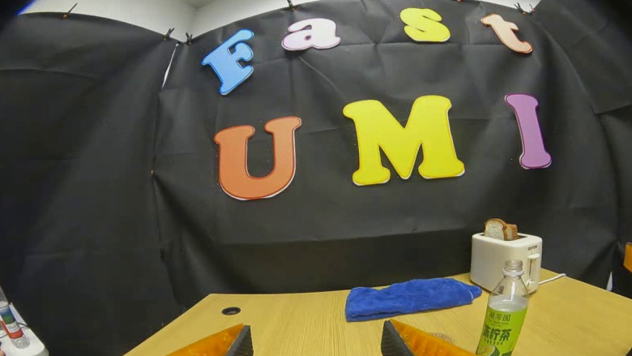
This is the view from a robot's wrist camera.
**Question:** Depth check: which is nearer the camera, the spot at pixel (348,296) or the spot at pixel (360,186)?
**Answer:** the spot at pixel (348,296)

**Question:** Judging from the image, how far is the spot at pixel (265,28) from the spot at pixel (231,179)?
**Answer:** 813 millimetres

**Question:** Is the separation between the spot at pixel (172,325) and the camera under 1000 millimetres?
**Answer:** yes

**Question:** In this image, is the spot at pixel (231,179) over 2000 millimetres away from the camera?
**Answer:** no

